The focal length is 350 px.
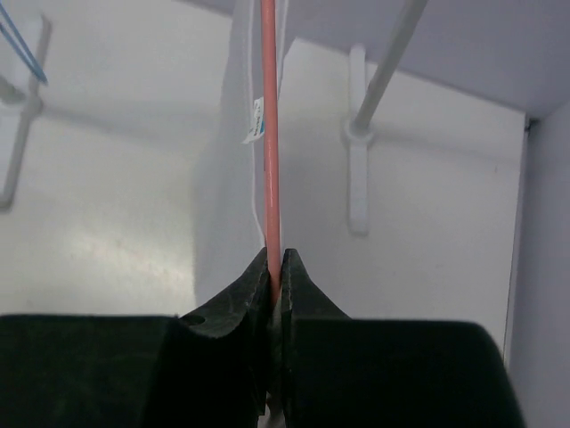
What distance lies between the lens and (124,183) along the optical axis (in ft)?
1.870

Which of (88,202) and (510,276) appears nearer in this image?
(88,202)

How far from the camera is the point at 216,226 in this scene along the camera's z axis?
1.853 feet

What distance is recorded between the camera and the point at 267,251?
0.130 m

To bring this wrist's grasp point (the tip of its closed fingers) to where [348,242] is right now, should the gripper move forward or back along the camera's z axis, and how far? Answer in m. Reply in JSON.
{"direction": "forward", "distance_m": 0.431}

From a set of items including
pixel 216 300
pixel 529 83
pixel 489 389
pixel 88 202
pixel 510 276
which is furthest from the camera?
pixel 529 83

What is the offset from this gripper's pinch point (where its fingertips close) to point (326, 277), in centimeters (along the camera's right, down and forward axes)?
(5.9, 8.6, 40.8)

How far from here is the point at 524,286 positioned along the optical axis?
1.938 feet

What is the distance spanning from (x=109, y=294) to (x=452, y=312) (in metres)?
0.533

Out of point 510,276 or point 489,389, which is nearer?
point 489,389

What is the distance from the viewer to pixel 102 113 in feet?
1.985

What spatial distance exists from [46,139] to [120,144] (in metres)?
0.120

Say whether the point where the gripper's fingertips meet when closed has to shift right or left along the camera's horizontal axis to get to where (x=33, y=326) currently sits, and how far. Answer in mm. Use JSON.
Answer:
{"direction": "left", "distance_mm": 19}

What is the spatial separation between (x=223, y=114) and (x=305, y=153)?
0.539 feet

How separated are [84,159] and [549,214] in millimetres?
798

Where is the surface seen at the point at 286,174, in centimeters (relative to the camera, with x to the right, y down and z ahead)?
(-1.1, -6.4, 60.6)

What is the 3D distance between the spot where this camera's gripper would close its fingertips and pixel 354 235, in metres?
0.450

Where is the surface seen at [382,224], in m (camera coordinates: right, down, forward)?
(0.153, 0.022, 0.596)

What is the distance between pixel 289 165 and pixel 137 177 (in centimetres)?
25.4

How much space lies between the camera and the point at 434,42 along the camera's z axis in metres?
0.627

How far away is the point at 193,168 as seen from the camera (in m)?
0.592

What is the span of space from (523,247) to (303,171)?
1.373 ft

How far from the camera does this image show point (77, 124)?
23.37 inches

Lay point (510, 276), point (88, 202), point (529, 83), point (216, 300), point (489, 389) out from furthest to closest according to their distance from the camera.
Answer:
point (529, 83) > point (510, 276) > point (88, 202) > point (216, 300) > point (489, 389)

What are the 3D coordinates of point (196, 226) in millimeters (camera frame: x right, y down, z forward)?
(-155, 25, 560)

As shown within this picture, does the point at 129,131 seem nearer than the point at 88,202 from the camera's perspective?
No

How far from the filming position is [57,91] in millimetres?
608
